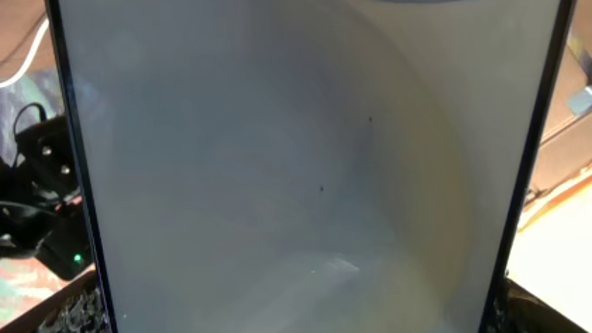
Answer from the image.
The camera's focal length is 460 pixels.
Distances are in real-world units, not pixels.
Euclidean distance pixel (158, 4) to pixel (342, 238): 5 cm
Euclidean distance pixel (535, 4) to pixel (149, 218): 7 cm
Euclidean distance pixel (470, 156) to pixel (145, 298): 6 cm
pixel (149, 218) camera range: 8 cm
